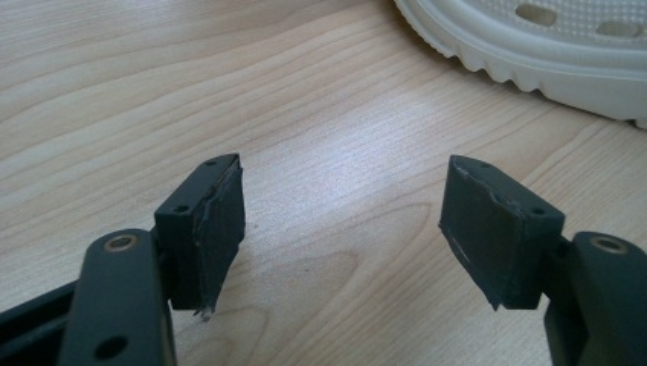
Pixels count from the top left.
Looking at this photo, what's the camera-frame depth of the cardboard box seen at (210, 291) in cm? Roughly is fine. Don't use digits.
Not visible

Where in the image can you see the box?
Box not visible

